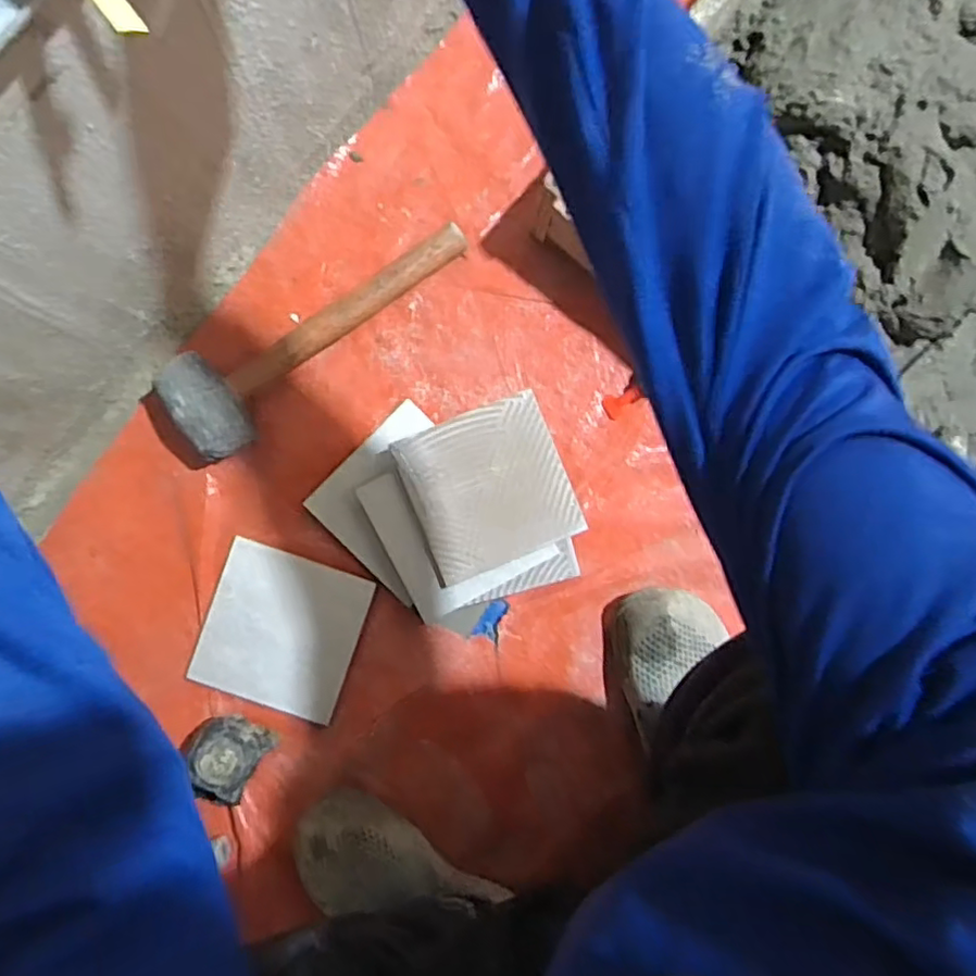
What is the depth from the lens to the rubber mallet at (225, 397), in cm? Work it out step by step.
Edge pixels: (158, 402), (467, 246)
Physical span across the view ≈ 33.6 cm
Span in the image = √((467 - 158)² + (402 - 246)²) = 346 px
Focal length ≈ 660 px
Depth = focal length × physical span / span in the image = 660 × 33.6 / 346 = 64.1 cm
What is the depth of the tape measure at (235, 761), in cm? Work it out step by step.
Edge pixels: (246, 718), (196, 796)
Physical span across the view ≈ 8.9 cm
Span in the image = √((246 - 196)² + (796 - 718)²) = 93 px
Depth = focal length × physical span / span in the image = 660 × 8.9 / 93 = 63.2 cm
